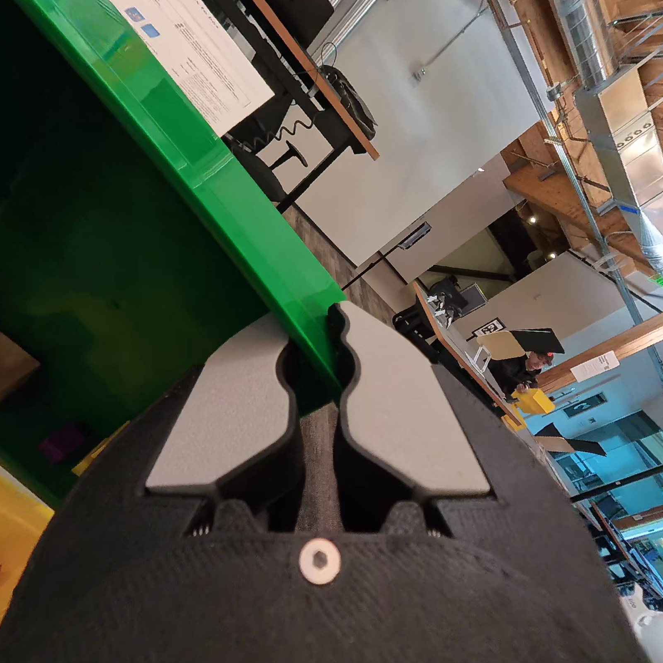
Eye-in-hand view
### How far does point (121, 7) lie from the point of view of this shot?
It's about 38.4 cm away.

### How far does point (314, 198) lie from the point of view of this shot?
It's about 450.2 cm away.

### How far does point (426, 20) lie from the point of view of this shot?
It's about 354.7 cm away.

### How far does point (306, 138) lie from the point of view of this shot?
It's about 392.8 cm away.

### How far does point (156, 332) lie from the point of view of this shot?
It's about 21.1 cm away.

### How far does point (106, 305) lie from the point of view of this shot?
It's about 20.9 cm away.

